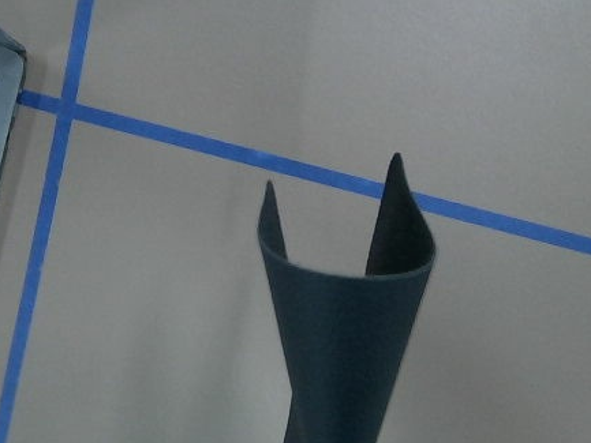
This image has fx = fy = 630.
> Measure the straight-line distance from the spot at (x=333, y=30) to the spot at (x=223, y=263). I need it in centimetres. Round it. Just the number.
16
> Depth comparison between the spot at (x=359, y=361) and the spot at (x=223, y=263): which is farther?
spot at (x=223, y=263)
> How far does the spot at (x=3, y=235) sit from the spot at (x=191, y=221) in centimetres? Round it. Just the number.
12
> The spot at (x=517, y=220): more than 60 centimeters from the lens or not? Reply YES or NO.
NO
